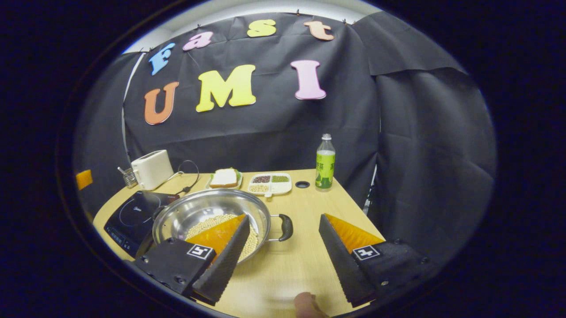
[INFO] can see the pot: Y
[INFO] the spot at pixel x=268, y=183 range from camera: 54.1 cm
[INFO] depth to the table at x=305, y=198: 44.5 cm
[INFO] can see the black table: N
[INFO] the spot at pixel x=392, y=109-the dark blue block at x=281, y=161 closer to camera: not in view
